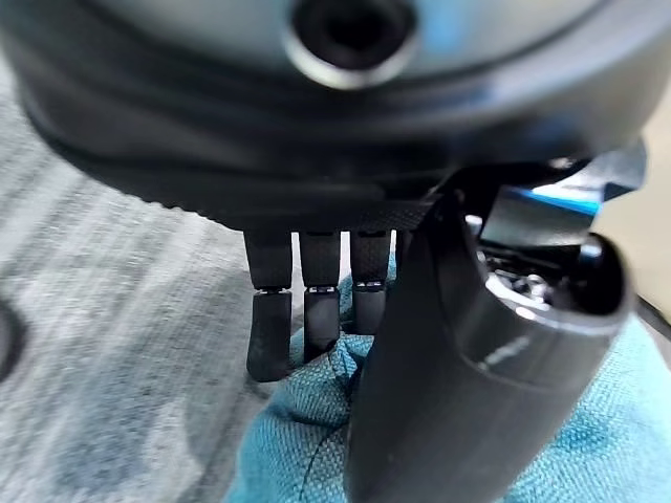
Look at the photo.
what depth is the spot at pixel 294,191 at
In meters, please. Number only. 0.066
what depth is the spot at pixel 215,65 at
In meters, please. Number only. 0.048
Tell me how far into the scene the spot at pixel 236,223 sits, measured from the camera. In meters, please. Number only. 0.085
which of the spot at pixel 395,201 and the spot at pixel 535,37 does the camera see from farther away spot at pixel 395,201
What's the camera depth reading for the spot at pixel 409,314? In meters, please. Number only. 0.066
